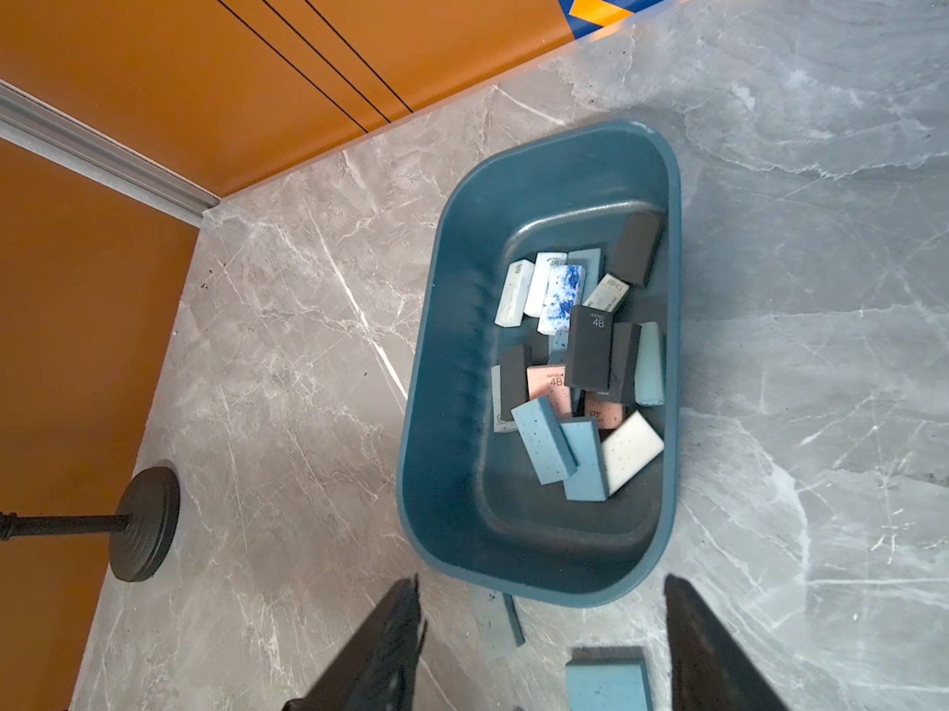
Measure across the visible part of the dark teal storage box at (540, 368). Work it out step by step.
Actual size ≈ 24.5 cm
Opposite edges: (532, 598), (550, 136)
Size in pixels = √((550 − 532)² + (598 − 136)²) = 462 px
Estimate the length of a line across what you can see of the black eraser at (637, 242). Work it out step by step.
Actual size ≈ 4.7 cm
Opposite edges: (625, 281), (647, 212)
Size in pixels = √((647 − 625)² + (281 − 212)²) = 72 px
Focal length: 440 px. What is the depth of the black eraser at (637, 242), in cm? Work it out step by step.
Depth = focal length × actual size / size in pixels = 440 × 4.7 / 72 = 28.7 cm
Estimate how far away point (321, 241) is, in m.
0.488
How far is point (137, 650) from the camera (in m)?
0.458
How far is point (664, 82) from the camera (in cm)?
32.9
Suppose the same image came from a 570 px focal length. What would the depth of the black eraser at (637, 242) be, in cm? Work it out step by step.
Depth = focal length × actual size / size in pixels = 570 × 4.7 / 72 = 37.2 cm
